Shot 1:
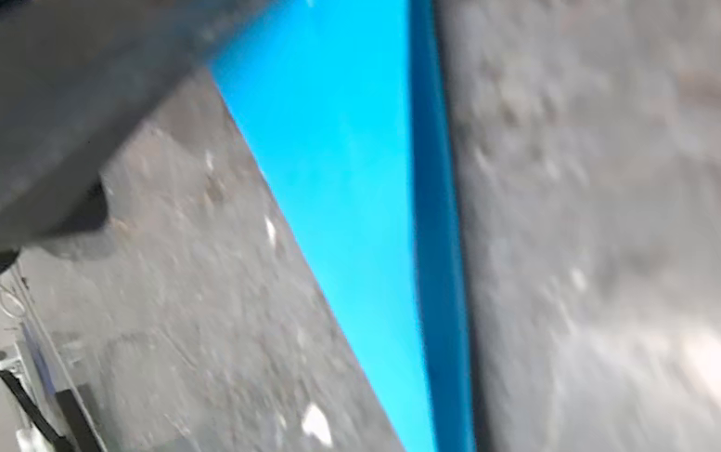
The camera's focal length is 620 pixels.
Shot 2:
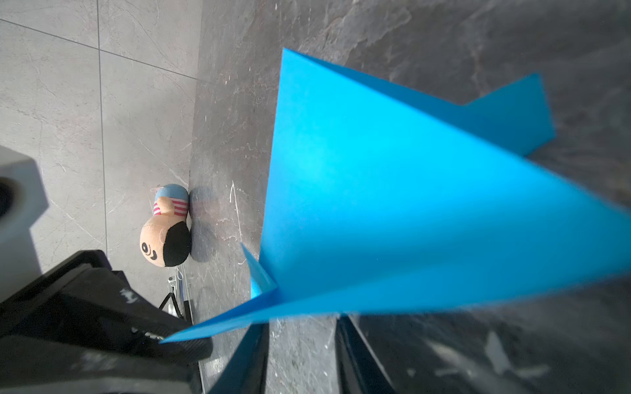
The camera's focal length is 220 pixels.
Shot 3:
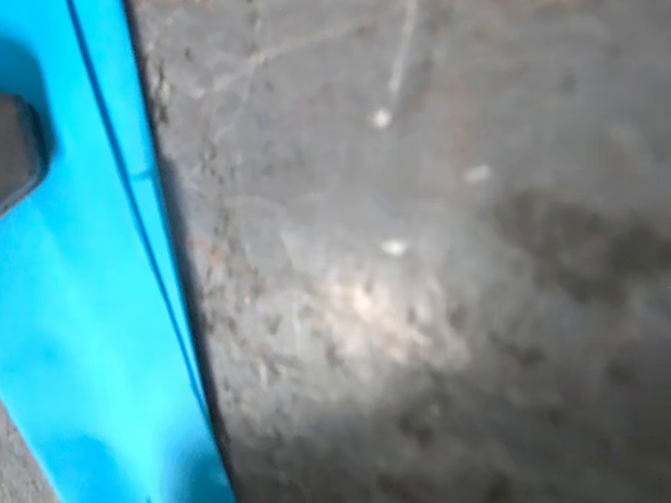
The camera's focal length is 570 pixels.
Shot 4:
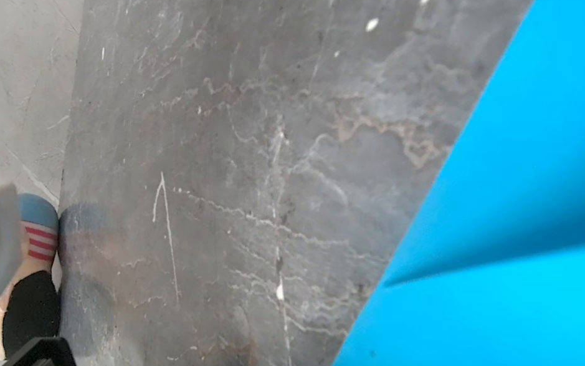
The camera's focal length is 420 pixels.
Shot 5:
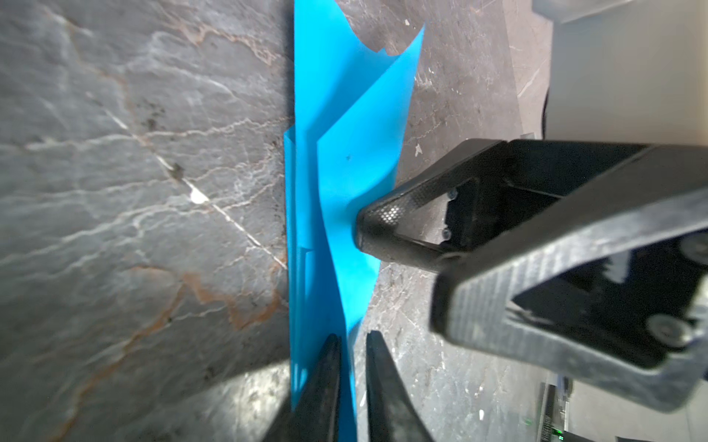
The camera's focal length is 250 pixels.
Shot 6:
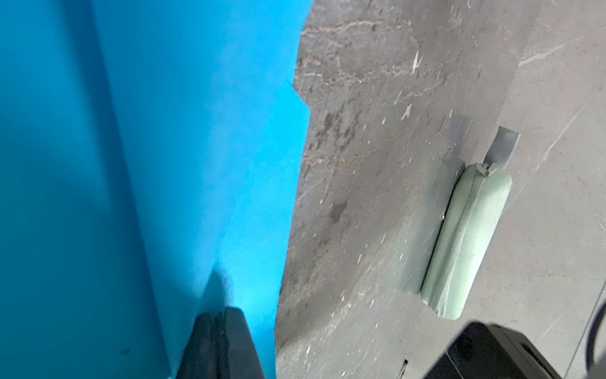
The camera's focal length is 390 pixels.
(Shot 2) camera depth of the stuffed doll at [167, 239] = 46 cm
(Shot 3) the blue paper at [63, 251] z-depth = 10 cm
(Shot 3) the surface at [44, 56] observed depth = 9 cm
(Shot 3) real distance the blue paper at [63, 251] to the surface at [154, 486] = 4 cm
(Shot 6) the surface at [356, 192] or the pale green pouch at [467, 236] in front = The surface at [356, 192]
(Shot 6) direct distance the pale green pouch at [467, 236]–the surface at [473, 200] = 4 cm
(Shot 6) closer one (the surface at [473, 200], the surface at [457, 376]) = The surface at [457, 376]
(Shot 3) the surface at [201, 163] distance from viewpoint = 8 cm
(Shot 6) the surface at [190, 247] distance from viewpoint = 8 cm
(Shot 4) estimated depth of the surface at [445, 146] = 9 cm
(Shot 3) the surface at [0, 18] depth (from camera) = 9 cm
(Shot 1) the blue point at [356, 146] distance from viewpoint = 9 cm
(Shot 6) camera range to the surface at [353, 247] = 20 cm
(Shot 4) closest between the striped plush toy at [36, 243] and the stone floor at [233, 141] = The stone floor
